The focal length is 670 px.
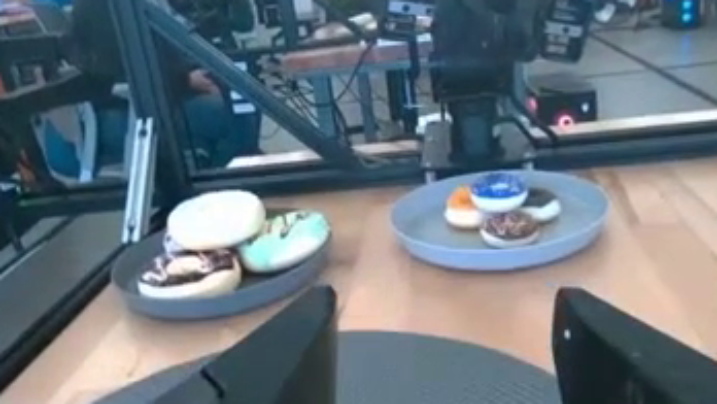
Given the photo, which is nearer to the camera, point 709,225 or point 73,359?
point 73,359

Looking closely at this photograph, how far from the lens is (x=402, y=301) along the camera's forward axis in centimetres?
49.6

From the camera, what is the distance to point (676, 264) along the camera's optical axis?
19.28 inches

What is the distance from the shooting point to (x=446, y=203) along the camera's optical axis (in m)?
0.661

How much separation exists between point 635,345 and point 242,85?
2.354 ft

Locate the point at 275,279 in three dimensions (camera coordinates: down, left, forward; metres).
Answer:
(0.060, 0.064, 0.518)

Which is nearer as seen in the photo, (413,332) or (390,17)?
(413,332)

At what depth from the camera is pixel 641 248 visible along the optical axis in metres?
0.523

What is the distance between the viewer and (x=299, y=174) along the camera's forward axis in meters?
0.787

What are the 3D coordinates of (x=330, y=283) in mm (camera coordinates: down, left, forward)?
(67, 22, 544)

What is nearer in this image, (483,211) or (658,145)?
(483,211)

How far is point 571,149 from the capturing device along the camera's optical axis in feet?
2.396

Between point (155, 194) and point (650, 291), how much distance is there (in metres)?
0.563

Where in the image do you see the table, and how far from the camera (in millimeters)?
[711,297], 438 millimeters

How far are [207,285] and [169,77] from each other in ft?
1.203

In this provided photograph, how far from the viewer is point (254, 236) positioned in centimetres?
57.5

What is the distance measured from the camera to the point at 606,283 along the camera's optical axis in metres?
0.479

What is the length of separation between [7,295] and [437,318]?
305.5 centimetres
